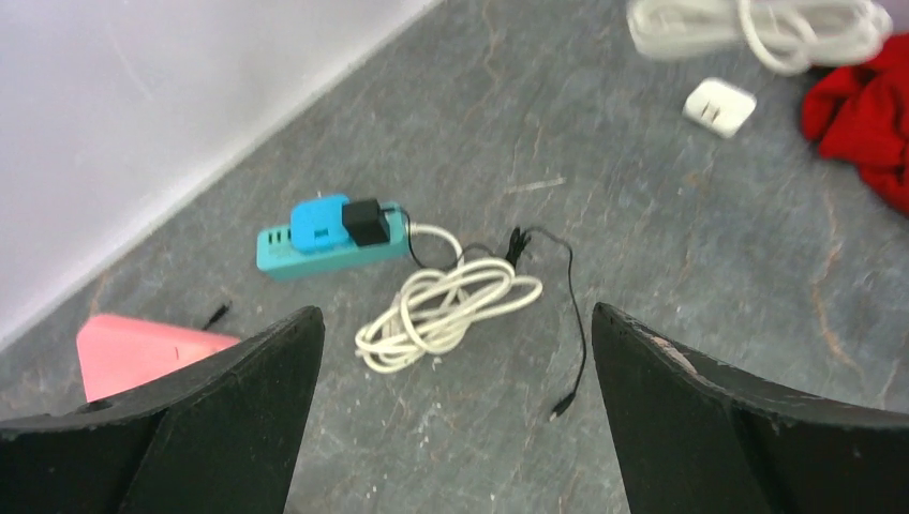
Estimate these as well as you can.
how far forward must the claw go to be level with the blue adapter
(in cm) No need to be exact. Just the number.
25
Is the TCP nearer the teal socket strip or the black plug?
black plug
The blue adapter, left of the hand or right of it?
left
